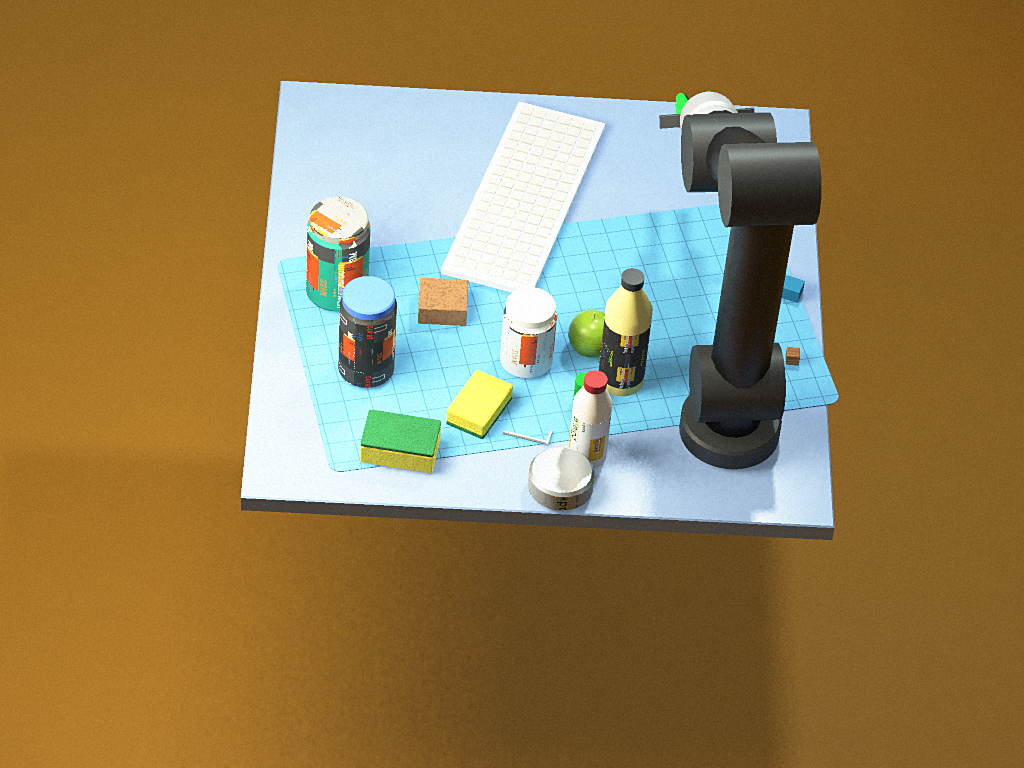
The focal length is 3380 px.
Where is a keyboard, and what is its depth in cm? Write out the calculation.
Position in the image: (523, 199)
Opposite edges: (482, 181), (565, 216)
Apparent span = √((565 − 482)² + (216 − 181)²) = 90 px
True span ≈ 12.9 cm
Depth = focal length × true span ÷ apparent span = 3380 × 12.9 ÷ 90 = 484.5 cm
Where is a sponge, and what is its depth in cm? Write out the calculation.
Position in the image: (479, 404)
Opposite edges: (461, 391), (498, 417)
Apparent span = √((498 − 461)² + (417 − 391)²) = 45 px
True span ≈ 6.2 cm
Depth = focal length × true span ÷ apparent span = 3380 × 6.2 ÷ 45 = 465.7 cm
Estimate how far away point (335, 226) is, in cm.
447.2
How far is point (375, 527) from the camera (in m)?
5.288
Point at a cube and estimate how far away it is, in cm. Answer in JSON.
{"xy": [792, 356], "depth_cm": 453.5}
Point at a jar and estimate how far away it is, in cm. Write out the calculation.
Position in the image: (528, 332)
Opposite edges: (525, 377), (532, 287)
Apparent span = √((532 − 525)² + (377 − 287)²) = 90 px
True span ≈ 12.4 cm
Depth = focal length × true span ÷ apparent span = 3380 × 12.4 ÷ 90 = 465.7 cm
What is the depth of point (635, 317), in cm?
438.7
